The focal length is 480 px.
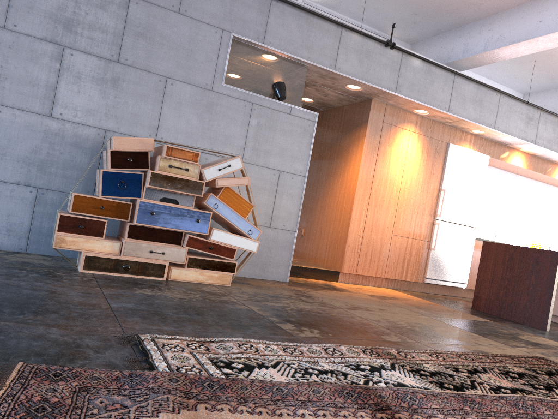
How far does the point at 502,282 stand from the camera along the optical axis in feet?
20.9

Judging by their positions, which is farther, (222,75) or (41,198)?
(222,75)

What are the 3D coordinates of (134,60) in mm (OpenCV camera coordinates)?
(-1702, -1648, 4982)

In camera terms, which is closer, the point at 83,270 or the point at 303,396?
the point at 303,396

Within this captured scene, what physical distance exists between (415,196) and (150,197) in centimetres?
442

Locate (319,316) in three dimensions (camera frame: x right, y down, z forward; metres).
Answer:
(0.17, 0.81, 4.08)

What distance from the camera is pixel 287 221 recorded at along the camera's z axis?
596cm

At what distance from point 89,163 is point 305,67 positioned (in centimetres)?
283

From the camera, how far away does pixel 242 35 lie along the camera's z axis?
217 inches

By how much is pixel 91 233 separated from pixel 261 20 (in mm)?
3102

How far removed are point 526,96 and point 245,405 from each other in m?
9.26

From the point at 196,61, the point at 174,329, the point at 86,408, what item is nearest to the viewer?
the point at 86,408

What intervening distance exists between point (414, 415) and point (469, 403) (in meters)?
0.49

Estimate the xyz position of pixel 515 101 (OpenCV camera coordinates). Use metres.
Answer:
(3.46, -1.89, 7.72)

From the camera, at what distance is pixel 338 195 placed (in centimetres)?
738

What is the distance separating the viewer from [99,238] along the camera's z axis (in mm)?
4311

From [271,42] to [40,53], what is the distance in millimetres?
2442

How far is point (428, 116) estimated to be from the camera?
7423mm

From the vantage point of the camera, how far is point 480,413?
2.23 m

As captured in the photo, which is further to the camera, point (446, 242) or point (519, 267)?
point (446, 242)

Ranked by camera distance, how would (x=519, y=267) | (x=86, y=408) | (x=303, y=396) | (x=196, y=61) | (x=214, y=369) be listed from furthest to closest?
(x=519, y=267)
(x=196, y=61)
(x=214, y=369)
(x=303, y=396)
(x=86, y=408)

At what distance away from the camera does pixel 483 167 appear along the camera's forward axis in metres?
8.10

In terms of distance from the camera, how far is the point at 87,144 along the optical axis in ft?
15.9
